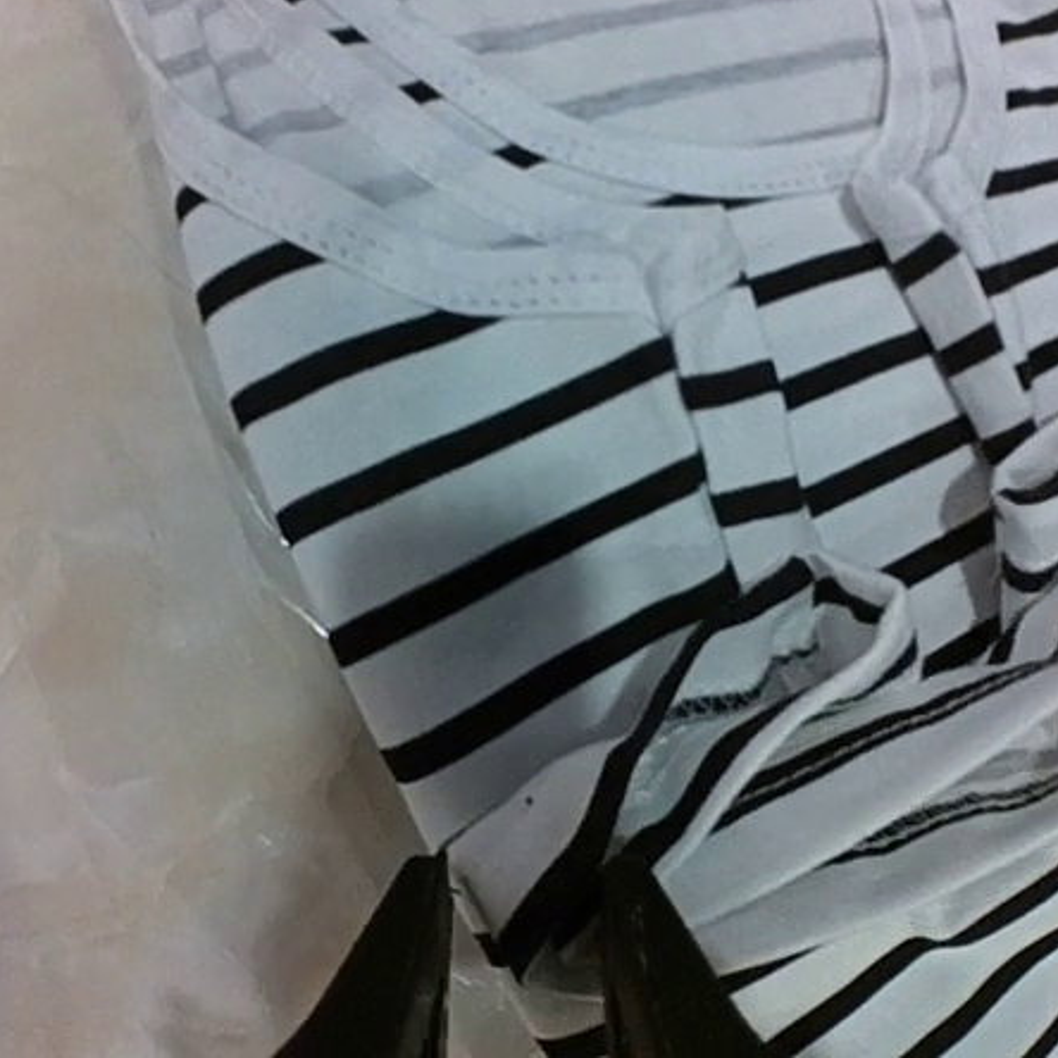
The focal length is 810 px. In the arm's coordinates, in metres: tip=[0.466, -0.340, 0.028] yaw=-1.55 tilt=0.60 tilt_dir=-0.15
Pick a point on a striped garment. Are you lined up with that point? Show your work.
Striped garment: pixel (706, 296)
Where the gripper would land if lowered vertically: (525, 893)
Offset right in the picture ≈ 0.031 m
Offset up in the picture ≈ 0.086 m
Picture right, in the arm's axes = (cos(yaw), sin(yaw)) = (cos(-1.55), sin(-1.55)) = (0.021, -1.000)
Picture up, in the arm's axes = (-sin(yaw), cos(yaw)) = (1.000, 0.021)
Move = offset right × picture right + offset up × picture up = 0.031 × (0.021, -1.000) + 0.086 × (1.000, 0.021) = (0.087, -0.029) m
Target = tip + move = (0.466, -0.340) + (0.087, -0.029) = (0.553, -0.369) m
Distance to move = √(0.087² + (-0.029)²) = 0.092 m
Lined up (within 0.02 m)? 0.092 ≥ 0.02, so no
